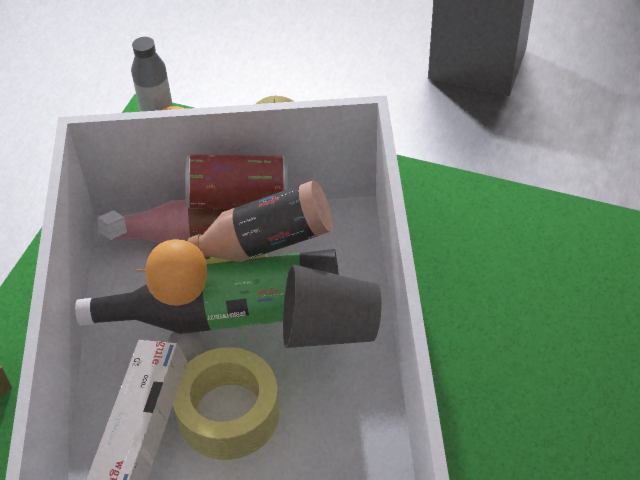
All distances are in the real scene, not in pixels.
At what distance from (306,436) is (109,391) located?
0.777ft

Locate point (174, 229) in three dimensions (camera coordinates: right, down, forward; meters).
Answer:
(-0.182, -0.013, 1.259)

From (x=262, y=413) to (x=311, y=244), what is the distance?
28.4cm

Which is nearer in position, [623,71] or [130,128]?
[130,128]

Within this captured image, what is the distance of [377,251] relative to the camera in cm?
128.9

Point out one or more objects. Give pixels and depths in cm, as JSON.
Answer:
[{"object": "bottle", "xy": [218, 300], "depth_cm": 111.5}]

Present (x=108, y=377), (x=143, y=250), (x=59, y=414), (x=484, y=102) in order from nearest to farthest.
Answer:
(x=59, y=414) → (x=108, y=377) → (x=143, y=250) → (x=484, y=102)

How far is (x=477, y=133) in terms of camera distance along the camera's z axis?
2.395 m

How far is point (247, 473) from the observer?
109.4 cm

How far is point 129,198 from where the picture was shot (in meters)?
1.322

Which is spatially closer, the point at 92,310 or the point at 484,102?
the point at 92,310

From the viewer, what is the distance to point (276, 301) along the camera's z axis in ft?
3.654

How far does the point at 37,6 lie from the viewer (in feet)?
9.052

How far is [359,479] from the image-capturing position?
1086 mm

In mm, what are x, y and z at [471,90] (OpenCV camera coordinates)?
(375, -370, 2492)

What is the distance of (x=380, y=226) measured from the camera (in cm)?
130.8

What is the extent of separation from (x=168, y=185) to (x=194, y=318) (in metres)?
0.251

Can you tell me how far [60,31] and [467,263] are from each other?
1.762 meters
